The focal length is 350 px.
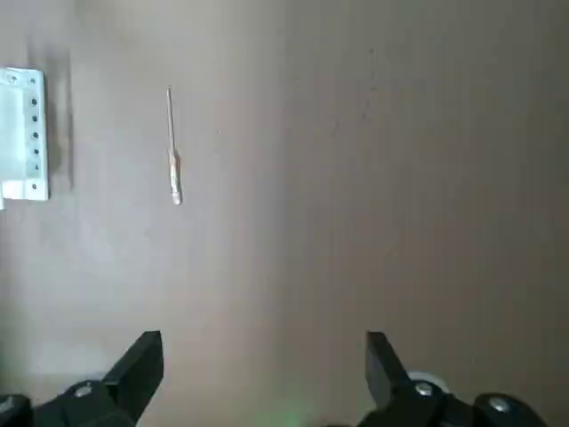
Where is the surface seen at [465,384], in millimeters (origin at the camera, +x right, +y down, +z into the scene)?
(327, 309, 621)

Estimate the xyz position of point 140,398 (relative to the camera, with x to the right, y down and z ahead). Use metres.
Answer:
(-0.051, 0.064, 0.119)

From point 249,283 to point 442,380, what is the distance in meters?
0.394

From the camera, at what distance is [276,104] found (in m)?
0.556

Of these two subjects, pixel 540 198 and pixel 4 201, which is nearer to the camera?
pixel 540 198

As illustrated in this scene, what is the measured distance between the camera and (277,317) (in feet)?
2.052

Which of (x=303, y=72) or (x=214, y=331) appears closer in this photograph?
(x=303, y=72)

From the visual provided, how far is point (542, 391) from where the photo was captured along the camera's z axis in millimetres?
613

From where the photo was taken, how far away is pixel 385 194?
570 mm

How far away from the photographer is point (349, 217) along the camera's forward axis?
0.582m

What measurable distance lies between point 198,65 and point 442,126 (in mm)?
402

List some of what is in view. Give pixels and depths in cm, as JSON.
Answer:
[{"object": "brush", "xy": [173, 165], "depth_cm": 58.2}]

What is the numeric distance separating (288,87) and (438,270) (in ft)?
1.302

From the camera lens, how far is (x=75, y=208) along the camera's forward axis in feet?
2.019

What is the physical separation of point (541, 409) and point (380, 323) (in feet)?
1.093

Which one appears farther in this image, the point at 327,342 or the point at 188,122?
the point at 327,342

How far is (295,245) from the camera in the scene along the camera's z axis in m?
0.598

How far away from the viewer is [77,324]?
66.0 centimetres
